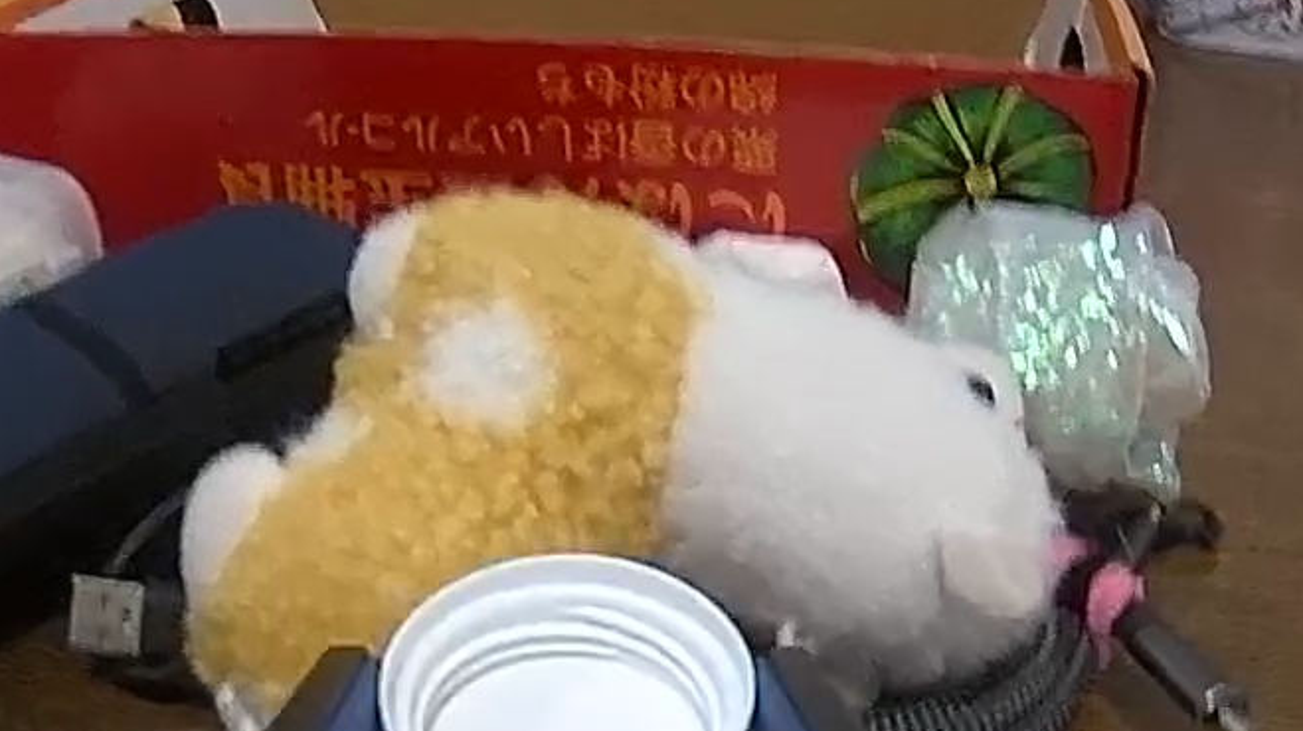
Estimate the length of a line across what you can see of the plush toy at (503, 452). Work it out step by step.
Real span ≈ 12.5 cm
Edge pixels: (202, 474), (1014, 417)
Span in the image = sqrt((1014 - 202)^2 + (474 - 417)^2) = 814 px
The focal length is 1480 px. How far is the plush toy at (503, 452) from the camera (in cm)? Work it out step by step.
Distance from the camera = focal length * real span / span in the image = 1480 * 12.5 / 814 = 22.7 cm
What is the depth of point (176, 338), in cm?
27.3
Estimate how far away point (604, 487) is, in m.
0.213
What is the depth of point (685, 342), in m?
0.219
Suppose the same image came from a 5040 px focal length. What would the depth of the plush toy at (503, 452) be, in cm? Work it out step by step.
Distance from the camera = focal length * real span / span in the image = 5040 * 12.5 / 814 = 77.4 cm
